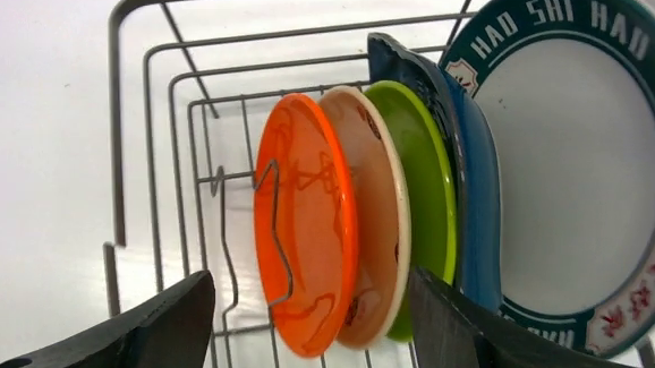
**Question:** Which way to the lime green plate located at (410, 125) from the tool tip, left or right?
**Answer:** Right, no doubt.

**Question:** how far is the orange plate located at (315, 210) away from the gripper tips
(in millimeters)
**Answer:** My estimate: 78 mm.

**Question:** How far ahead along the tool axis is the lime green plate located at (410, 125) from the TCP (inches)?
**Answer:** 3.7 in ahead.

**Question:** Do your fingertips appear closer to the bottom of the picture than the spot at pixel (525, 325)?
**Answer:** No.

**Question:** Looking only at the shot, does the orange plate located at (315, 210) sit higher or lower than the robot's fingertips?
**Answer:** The orange plate located at (315, 210) is higher in the shot.

